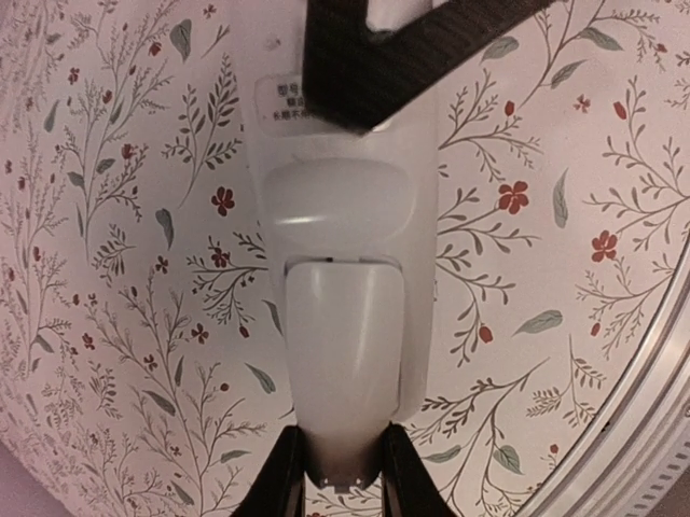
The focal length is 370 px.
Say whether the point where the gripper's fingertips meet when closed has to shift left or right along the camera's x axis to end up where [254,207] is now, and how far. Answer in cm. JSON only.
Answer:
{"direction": "left", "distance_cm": 5.2}

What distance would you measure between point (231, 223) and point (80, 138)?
167 millimetres

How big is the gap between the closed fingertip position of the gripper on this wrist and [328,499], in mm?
200

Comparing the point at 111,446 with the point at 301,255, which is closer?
the point at 301,255

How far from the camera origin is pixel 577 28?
155 millimetres

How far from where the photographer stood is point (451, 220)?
19.0 centimetres

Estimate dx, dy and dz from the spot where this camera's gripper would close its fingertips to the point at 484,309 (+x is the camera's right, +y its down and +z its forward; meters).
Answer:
(0.079, -0.021, 0.101)

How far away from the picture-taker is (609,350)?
17.9cm

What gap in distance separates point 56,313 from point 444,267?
1.130 feet

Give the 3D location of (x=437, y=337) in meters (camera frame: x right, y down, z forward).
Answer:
(0.054, 0.048, 0.202)

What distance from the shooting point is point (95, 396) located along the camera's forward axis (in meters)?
0.283

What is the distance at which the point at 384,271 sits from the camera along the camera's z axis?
7.9 cm

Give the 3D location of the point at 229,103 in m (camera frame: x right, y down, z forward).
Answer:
(-0.070, -0.092, 0.207)

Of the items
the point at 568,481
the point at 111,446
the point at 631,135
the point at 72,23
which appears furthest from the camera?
the point at 111,446

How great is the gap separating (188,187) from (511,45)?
0.214 metres

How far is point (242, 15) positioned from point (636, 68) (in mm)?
222

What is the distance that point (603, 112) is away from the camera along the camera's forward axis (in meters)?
0.161

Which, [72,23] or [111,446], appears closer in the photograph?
[72,23]

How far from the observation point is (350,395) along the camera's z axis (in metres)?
0.082

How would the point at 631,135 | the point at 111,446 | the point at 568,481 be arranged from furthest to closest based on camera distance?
1. the point at 111,446
2. the point at 568,481
3. the point at 631,135

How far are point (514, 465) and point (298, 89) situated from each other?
0.839 feet

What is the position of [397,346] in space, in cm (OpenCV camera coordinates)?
(1.3, 2.2, 8.3)

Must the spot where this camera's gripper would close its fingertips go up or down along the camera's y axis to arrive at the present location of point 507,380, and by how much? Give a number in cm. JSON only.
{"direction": "down", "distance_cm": 2.4}

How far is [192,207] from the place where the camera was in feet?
0.733

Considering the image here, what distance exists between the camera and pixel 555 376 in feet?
0.619

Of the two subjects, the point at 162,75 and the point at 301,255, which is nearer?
the point at 301,255

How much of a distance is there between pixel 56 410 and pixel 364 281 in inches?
17.51
